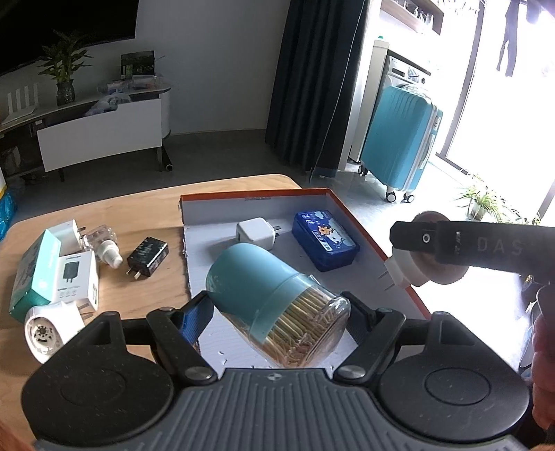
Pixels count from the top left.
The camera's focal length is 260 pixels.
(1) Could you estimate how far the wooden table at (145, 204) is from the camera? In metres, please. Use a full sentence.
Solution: The camera sees the wooden table at (145, 204) at a depth of 0.358 metres.
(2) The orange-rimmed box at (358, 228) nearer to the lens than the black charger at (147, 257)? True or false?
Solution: False.
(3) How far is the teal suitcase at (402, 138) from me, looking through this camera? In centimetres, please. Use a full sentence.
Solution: The teal suitcase at (402, 138) sits 109.7 centimetres from the camera.
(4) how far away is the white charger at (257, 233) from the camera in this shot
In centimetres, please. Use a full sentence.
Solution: The depth of the white charger at (257, 233) is 29.7 centimetres.
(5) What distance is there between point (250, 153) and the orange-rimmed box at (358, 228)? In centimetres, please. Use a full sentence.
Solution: The segment joining point (250, 153) and the orange-rimmed box at (358, 228) has a length of 122.2 centimetres.
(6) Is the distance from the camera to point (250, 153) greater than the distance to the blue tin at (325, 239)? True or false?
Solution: True.
